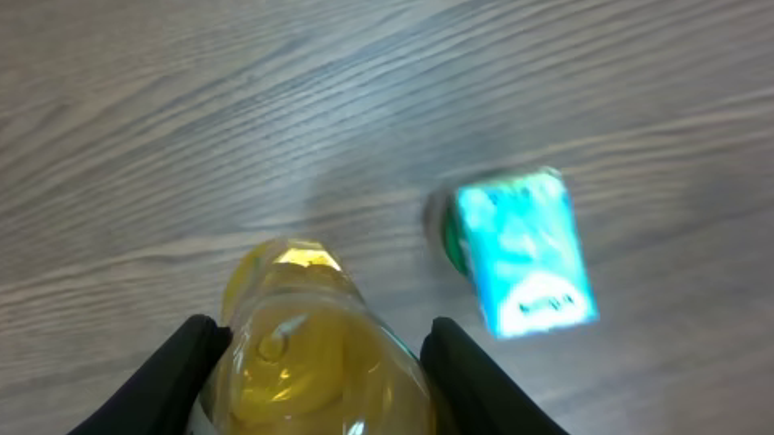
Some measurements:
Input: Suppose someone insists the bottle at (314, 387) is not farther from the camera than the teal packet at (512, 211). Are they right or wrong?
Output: right
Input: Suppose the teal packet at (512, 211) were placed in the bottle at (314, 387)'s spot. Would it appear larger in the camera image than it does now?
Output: yes
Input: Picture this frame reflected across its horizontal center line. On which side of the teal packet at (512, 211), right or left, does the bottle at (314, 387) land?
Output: left
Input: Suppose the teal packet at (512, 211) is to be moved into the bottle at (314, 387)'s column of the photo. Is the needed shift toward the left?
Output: yes
